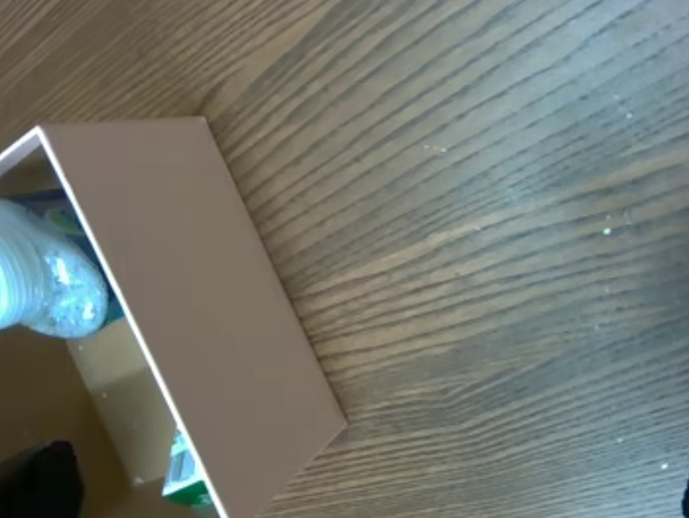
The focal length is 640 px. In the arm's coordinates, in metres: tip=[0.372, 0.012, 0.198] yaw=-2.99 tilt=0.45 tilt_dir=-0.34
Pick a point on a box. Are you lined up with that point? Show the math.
Box: at (197, 367)
Going straight down, the gripper lands at: (560, 229)
Error right in the image ≈ -0.136 m
Error up in the image ≈ -0.057 m
Image right, in the arm's axes = (cos(yaw), sin(yaw)) = (cos(-2.99), sin(-2.99)) = (-0.989, -0.151)
Image up, in the arm's axes = (-sin(yaw), cos(yaw)) = (0.151, -0.989)
Move = error right * image right + error up * image up = -0.136 * (-0.989, -0.151) + (-0.057) * (0.151, -0.989) = (0.126, 0.077) m
Target = tip + move = (0.372, 0.012) + (0.126, 0.077) = (0.498, 0.089) m
Length of the move = sqrt(0.126^2 + 0.077^2) = 0.148 m
Lined up (within 0.02 m)? 0.148 >= 0.02, so no
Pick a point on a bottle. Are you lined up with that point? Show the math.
Bottle: at (10, 276)
Going straight down, the gripper lands at: (560, 229)
Error right in the image ≈ -0.197 m
Error up in the image ≈ -0.014 m
Image right, in the arm's axes = (cos(yaw), sin(yaw)) = (cos(-2.99), sin(-2.99)) = (-0.989, -0.151)
Image up, in the arm's axes = (-sin(yaw), cos(yaw)) = (0.151, -0.989)
Move = error right * image right + error up * image up = -0.197 * (-0.989, -0.151) + (-0.014) * (0.151, -0.989) = (0.193, 0.044) m
Target = tip + move = (0.372, 0.012) + (0.193, 0.044) = (0.565, 0.056) m
Length of the move = sqrt(0.193^2 + 0.044^2) = 0.198 m
Lined up (within 0.02 m)? 0.198 >= 0.02, so no
